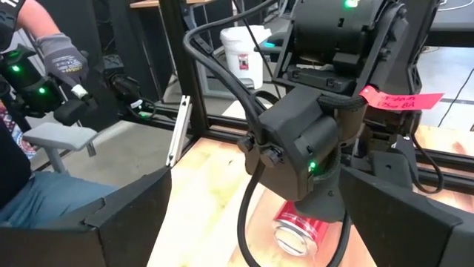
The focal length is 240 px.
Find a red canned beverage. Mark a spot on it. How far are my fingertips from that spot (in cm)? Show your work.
Where the fingertips would meet: at (257, 176), depth ~ 10.9 cm
Red canned beverage: at (298, 230), depth ~ 27.6 cm
Forward = object depth - fingertip depth = 27.6 - 10.9 = 16.7 cm
Right of the fingertips ~ 6.4 cm
Down from the fingertips ~ 9.2 cm
Straight-line distance = sqrt(forward**2 + right**2 + down**2) = sqrt(16.7**2 + 6.4**2 + 9.2**2) = 20.1 cm
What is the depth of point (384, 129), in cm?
37.2
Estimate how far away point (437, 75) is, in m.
2.360
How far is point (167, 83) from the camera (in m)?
2.649
